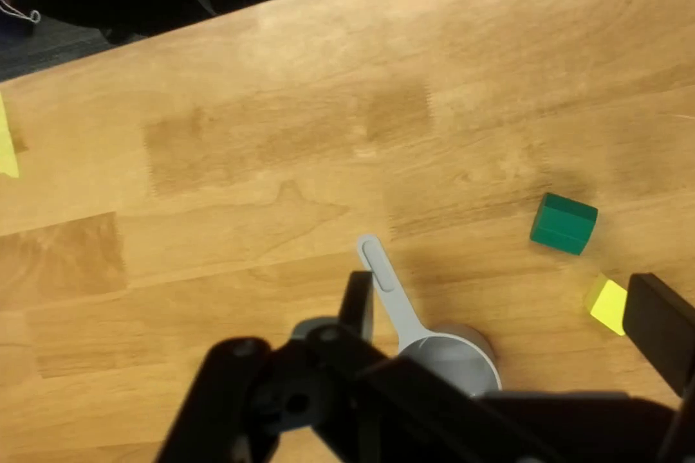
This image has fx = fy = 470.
Input: If the robot picked up the green block at column 566, row 217, which horizontal direction would it need to carry it to reach the round light grey long-handled cup at column 452, row 351?
Output: left
Input: With respect to the round light grey long-handled cup at column 452, row 351, is the small yellow wooden cube-like block at column 606, row 294 on the right or the left as seen in the photo?
Output: right
Input: Considering only the vertical axis of the image, is the green block at column 566, row 217 down or up from the round light grey long-handled cup at column 452, row 351?
Output: up
Input: Is the green block at column 566, row 217 too wide to fit between gripper fingers that open to 0.07 metres? Yes or no?
Output: no
Input: Moving the green block at column 566, row 217 toward the small yellow wooden cube-like block at column 606, row 294: up or down, as seen in the picture?
Output: down
